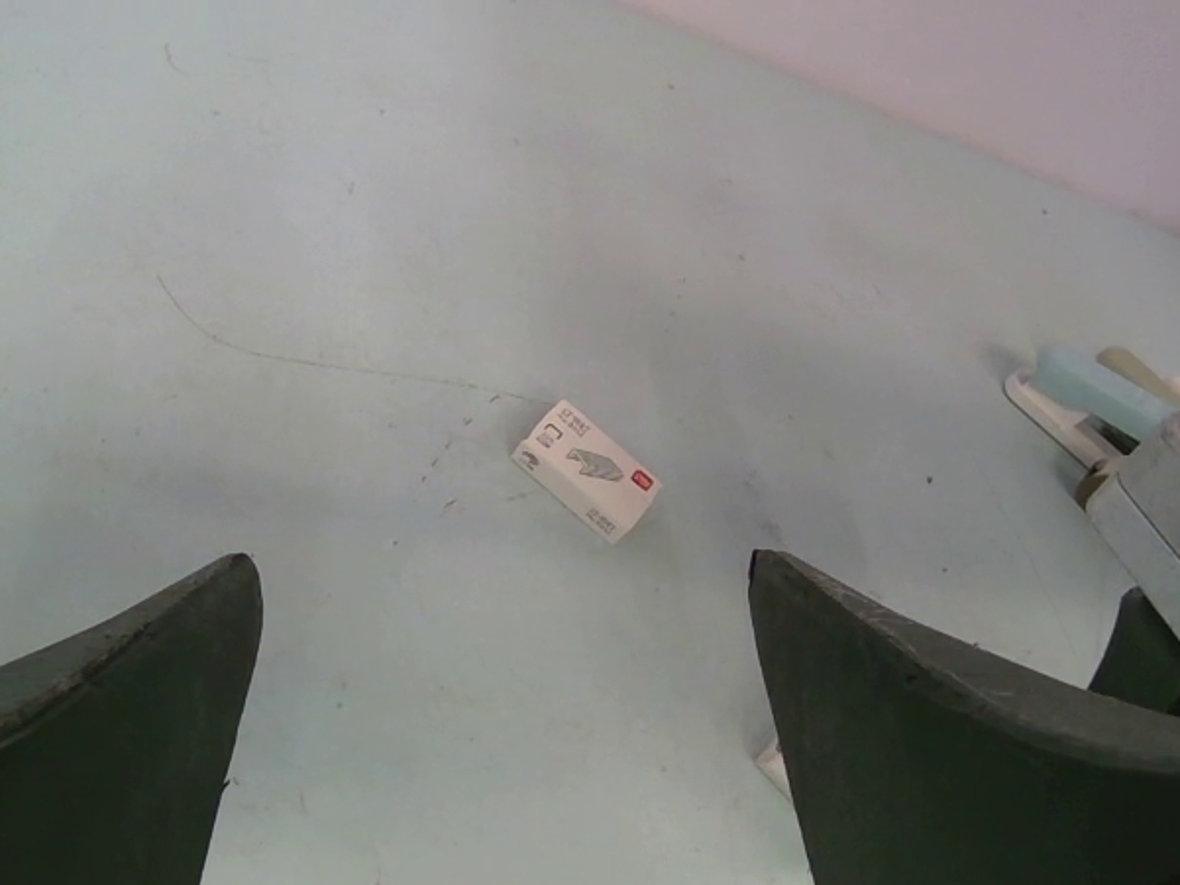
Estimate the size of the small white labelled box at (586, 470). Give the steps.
Physical size ≈ 5.3 cm
Edges: (536, 427), (640, 517)
Apparent size = √((640 - 536)² + (517 - 427)²) = 138 px
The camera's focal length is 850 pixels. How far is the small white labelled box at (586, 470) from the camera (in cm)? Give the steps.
Distance = focal length · physical size / apparent size = 850 · 5.3 / 138 = 32.6 cm
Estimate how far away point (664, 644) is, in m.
0.32
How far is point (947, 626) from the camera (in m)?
0.39
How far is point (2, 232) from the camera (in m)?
0.31
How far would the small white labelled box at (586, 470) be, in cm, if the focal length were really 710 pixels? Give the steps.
Distance = focal length · physical size / apparent size = 710 · 5.3 / 138 = 27.3 cm
